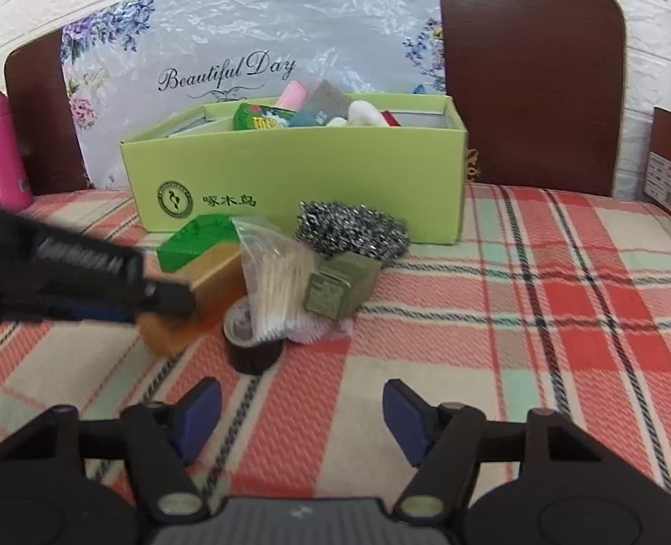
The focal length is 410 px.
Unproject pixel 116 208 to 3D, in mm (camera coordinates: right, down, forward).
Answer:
(-243, -73, 412)

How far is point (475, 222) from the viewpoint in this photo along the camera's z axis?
331 millimetres

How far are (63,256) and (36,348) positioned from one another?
0.566ft

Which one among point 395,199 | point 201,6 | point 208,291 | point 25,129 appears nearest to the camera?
point 208,291

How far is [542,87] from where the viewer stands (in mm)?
361

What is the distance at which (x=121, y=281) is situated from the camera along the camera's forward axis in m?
0.126

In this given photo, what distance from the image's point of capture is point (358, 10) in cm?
35.9

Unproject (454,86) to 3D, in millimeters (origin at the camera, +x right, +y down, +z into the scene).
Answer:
(125, -190, 383)

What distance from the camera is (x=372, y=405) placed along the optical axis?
0.182 metres

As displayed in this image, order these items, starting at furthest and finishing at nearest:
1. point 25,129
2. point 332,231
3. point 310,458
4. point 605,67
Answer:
point 25,129 > point 605,67 > point 332,231 > point 310,458

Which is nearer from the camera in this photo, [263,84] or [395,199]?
[395,199]

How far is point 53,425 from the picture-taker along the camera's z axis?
7.0cm

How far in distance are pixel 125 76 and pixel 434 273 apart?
0.436 metres

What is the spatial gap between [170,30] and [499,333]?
456 millimetres

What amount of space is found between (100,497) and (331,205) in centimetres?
24.2

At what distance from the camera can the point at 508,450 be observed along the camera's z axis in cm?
8.4

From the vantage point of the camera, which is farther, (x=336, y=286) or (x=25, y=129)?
(x=25, y=129)

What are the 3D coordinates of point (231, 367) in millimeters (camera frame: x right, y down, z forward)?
(-53, 49, 205)

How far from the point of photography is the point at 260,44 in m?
0.391

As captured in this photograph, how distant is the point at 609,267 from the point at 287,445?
26.2 centimetres

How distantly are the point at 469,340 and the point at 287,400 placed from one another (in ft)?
0.341

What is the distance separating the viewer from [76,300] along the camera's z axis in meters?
0.125
